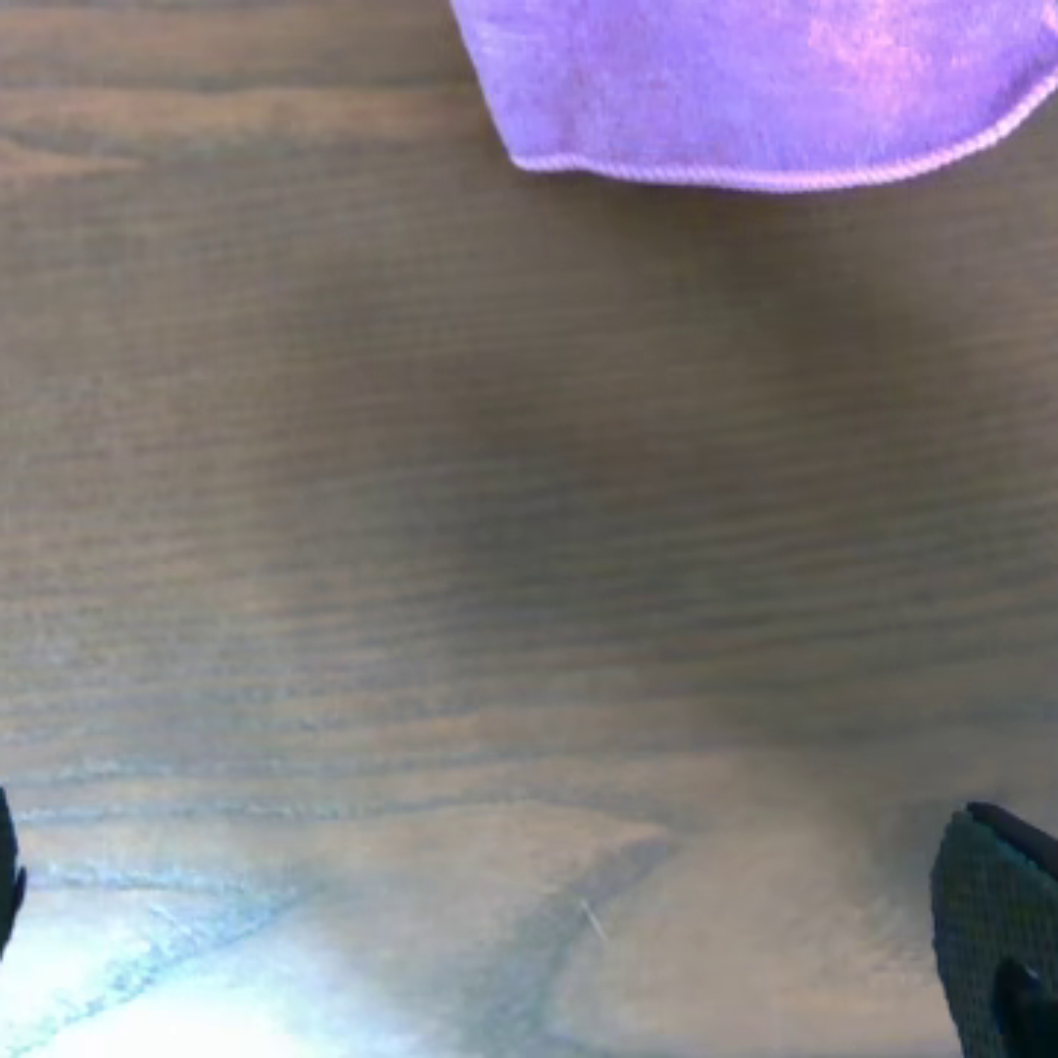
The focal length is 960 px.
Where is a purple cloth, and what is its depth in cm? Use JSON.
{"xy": [730, 92], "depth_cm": 23.3}
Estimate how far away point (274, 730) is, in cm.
21.5
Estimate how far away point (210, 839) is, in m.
0.21
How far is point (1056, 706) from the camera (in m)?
0.23
